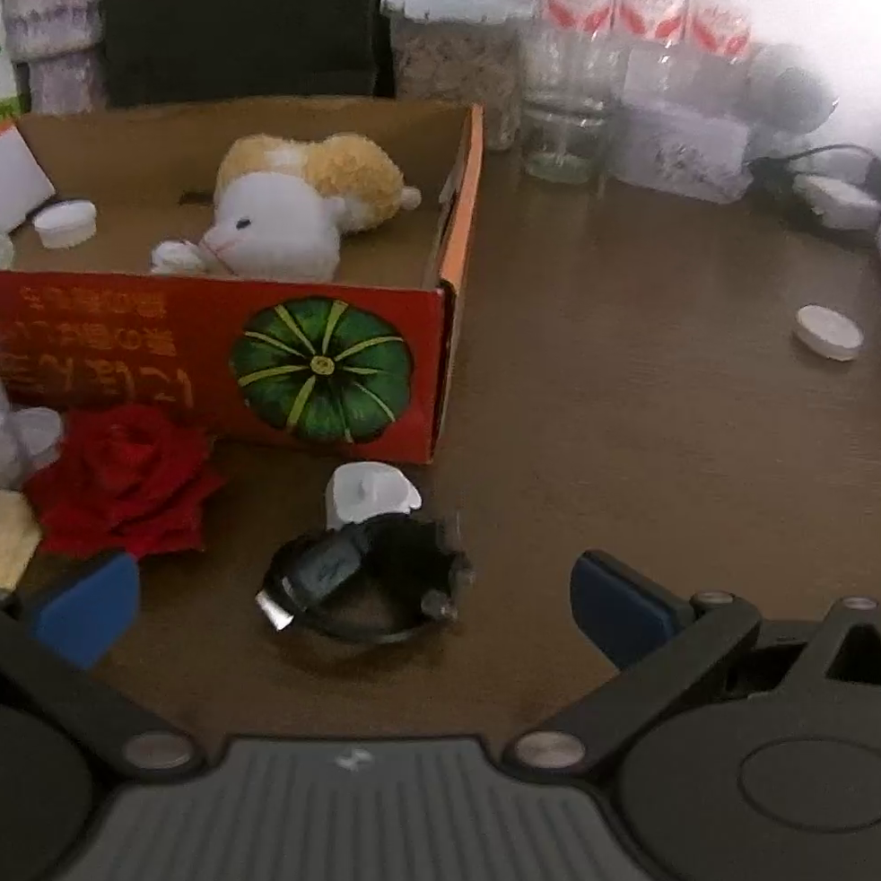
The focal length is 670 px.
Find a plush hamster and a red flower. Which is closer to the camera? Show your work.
Plush hamster: at (347, 168), depth: about 33.9 cm
Red flower: at (128, 484), depth: about 18.7 cm
Compare the depths: 18.7 < 33.9
Closer to the camera: red flower
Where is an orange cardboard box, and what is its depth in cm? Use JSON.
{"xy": [343, 366], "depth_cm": 20.9}
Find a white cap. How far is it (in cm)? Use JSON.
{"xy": [831, 334], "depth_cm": 28.5}
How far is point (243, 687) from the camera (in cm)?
16.9
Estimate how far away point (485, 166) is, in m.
0.481
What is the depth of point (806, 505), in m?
0.210
